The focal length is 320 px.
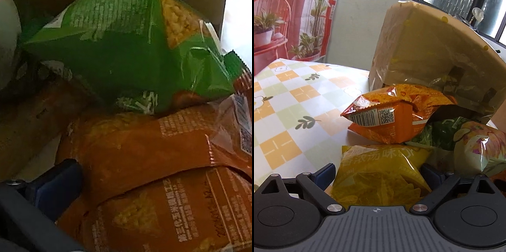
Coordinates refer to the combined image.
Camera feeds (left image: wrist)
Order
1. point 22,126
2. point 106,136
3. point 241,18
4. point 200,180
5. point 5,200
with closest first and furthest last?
point 5,200, point 200,180, point 106,136, point 22,126, point 241,18

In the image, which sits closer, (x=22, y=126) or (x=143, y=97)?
(x=143, y=97)

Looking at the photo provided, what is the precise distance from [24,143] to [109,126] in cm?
10.5

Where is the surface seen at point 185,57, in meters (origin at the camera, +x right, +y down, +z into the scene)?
(0.026, -0.030, 0.140)

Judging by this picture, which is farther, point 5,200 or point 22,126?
point 22,126

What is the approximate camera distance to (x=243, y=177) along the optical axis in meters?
0.114

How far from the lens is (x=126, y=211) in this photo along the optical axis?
113 millimetres

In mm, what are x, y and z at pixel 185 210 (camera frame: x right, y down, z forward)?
(19, 28, 106)

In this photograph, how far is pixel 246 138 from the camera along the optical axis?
128mm

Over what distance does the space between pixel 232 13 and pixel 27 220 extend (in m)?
0.328

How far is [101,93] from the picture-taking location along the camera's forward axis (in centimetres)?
14.7

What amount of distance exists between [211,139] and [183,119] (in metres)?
0.015

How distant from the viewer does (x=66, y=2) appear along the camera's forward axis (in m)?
0.266

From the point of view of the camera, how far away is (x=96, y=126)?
13.9cm

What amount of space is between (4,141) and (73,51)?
97 millimetres

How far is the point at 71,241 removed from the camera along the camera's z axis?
68mm

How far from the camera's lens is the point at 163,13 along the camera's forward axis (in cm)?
14.6
